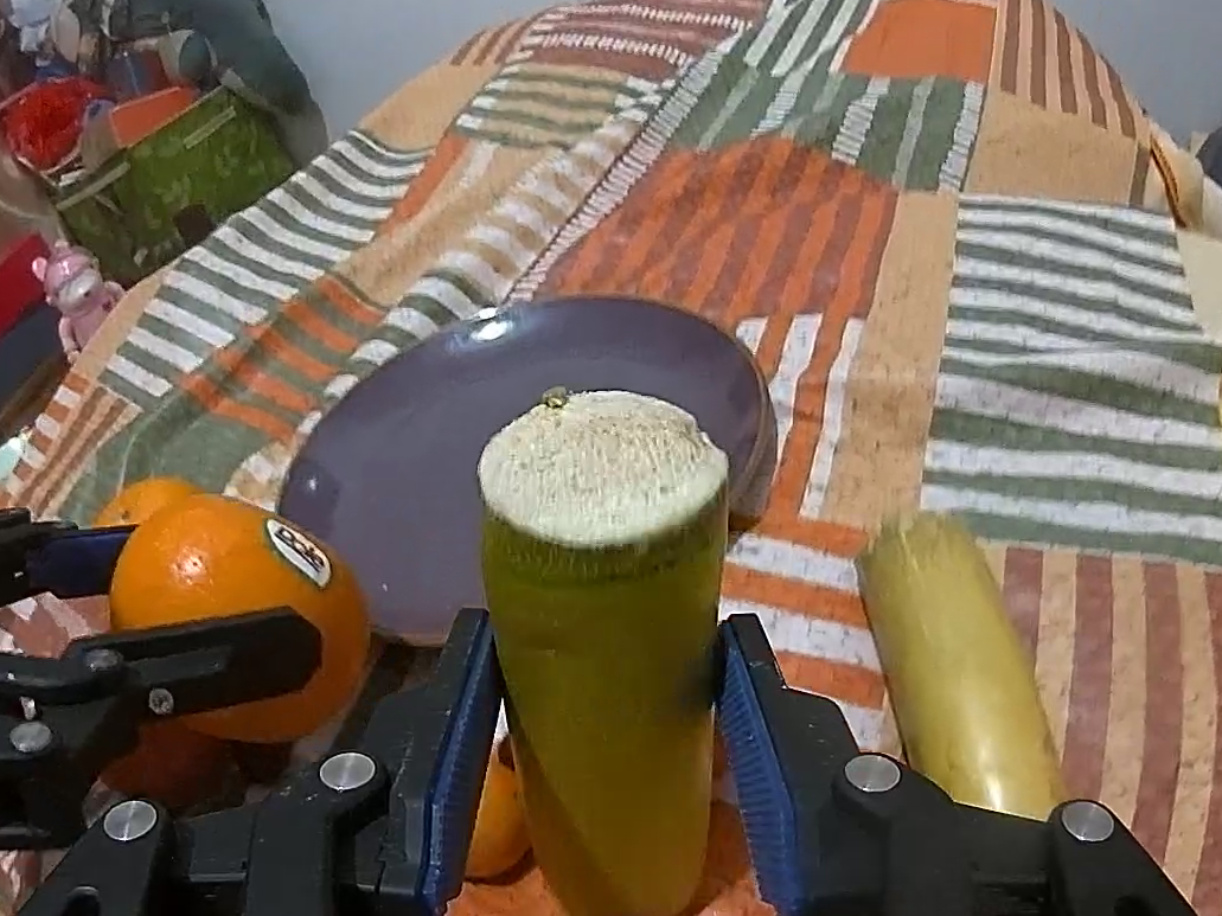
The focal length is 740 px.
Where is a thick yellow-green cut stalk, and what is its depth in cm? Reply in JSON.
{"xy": [606, 492], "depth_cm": 9.5}
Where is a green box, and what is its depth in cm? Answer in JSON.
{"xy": [217, 155], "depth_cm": 139.3}
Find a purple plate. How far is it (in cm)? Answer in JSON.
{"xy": [382, 476], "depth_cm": 29.3}
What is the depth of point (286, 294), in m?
0.452
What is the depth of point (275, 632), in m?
0.134
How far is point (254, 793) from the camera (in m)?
0.193
